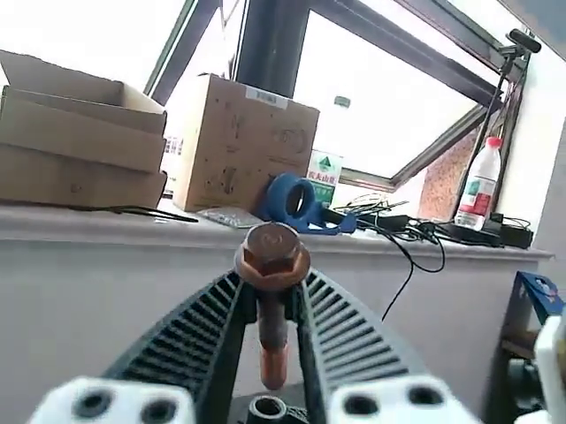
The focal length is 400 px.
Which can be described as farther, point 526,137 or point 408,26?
point 526,137

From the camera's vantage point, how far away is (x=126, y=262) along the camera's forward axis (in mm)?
436

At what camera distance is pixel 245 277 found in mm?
118

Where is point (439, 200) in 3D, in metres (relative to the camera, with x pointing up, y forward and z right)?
(0.024, 1.566, 0.637)

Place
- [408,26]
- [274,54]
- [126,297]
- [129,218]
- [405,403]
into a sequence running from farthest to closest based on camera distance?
1. [408,26]
2. [274,54]
3. [126,297]
4. [129,218]
5. [405,403]

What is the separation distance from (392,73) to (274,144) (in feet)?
2.747

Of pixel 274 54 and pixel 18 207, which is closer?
pixel 18 207

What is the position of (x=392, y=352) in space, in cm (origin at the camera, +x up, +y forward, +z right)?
(-3.1, 8.6, 2.5)

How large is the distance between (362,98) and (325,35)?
0.838 feet

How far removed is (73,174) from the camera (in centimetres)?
36.3

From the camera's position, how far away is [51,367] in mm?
409

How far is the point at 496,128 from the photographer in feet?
4.834

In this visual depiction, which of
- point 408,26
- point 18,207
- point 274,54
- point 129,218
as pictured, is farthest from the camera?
point 408,26

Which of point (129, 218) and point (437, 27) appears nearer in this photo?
point (129, 218)

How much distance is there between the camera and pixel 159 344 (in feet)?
0.297

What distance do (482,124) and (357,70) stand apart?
0.606m

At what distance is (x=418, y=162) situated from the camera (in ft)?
5.080

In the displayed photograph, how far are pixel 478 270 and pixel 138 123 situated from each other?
3.214 feet

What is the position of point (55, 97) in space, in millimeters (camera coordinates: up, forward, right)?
(92, 339, -186)

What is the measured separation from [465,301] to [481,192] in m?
0.383

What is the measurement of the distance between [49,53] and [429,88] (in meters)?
1.165

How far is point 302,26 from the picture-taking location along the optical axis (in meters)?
0.715

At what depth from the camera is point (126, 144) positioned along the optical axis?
39.2 cm
